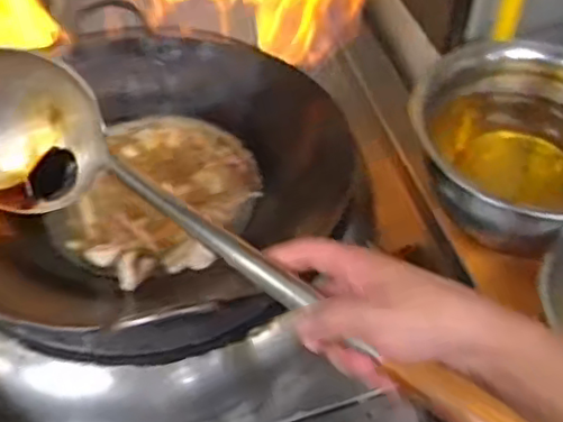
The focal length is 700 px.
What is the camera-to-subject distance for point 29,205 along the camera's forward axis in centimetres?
62.8

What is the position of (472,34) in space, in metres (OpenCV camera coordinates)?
(0.267, -0.248, 0.942)

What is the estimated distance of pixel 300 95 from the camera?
2.757 ft

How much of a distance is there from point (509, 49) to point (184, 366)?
1.798 feet

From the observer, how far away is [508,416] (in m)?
0.39

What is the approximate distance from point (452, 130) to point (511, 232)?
145mm

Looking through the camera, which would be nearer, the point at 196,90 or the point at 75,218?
the point at 75,218

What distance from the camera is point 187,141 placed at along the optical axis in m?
0.86

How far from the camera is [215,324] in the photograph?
2.330 feet

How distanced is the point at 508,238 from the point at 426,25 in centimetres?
41.4

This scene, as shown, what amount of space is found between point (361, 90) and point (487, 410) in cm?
69.8

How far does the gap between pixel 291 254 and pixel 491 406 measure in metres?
0.16

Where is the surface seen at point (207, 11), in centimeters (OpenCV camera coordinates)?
(-9.3, -25.4, 89.0)

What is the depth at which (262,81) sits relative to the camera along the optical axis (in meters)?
0.85

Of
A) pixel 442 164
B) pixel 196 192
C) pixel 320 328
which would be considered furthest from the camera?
pixel 196 192

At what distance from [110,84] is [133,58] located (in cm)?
4.5

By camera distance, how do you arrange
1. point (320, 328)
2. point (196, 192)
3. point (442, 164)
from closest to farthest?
point (320, 328), point (442, 164), point (196, 192)

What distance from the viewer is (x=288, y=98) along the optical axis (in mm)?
846

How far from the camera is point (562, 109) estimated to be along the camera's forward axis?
84.5 cm

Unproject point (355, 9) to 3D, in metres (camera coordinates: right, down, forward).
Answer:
(0.088, -0.241, 0.815)

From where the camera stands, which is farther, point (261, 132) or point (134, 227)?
point (261, 132)

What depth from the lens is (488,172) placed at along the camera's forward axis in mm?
868

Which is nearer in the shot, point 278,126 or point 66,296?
point 66,296
